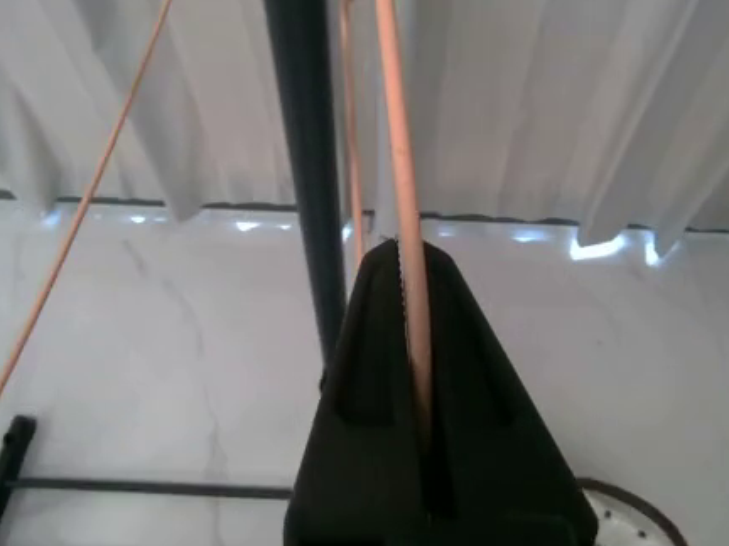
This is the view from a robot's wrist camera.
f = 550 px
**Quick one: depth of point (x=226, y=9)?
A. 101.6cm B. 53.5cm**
A.

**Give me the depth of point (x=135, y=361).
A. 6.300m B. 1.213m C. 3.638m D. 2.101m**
B.

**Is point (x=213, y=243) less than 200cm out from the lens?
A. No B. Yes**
B.

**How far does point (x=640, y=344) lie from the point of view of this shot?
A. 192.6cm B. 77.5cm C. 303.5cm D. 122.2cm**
D.

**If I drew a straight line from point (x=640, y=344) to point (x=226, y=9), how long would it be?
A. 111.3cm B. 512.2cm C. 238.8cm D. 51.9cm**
A.

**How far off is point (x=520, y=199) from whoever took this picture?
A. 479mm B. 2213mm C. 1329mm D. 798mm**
C.

